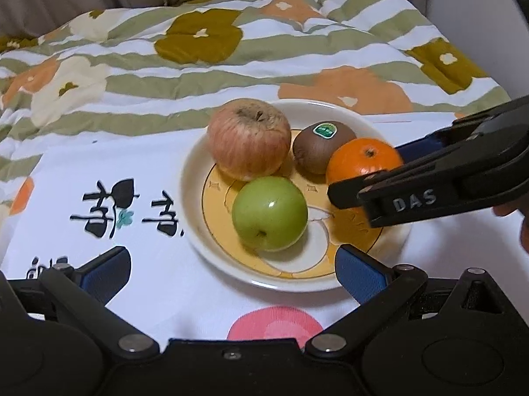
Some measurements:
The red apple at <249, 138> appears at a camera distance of 24.8cm.
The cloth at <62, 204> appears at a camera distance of 30.7cm.
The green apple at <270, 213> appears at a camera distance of 21.7cm.
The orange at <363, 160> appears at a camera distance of 20.5cm.
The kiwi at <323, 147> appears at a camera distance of 26.6cm.
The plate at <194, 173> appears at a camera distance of 28.6cm.
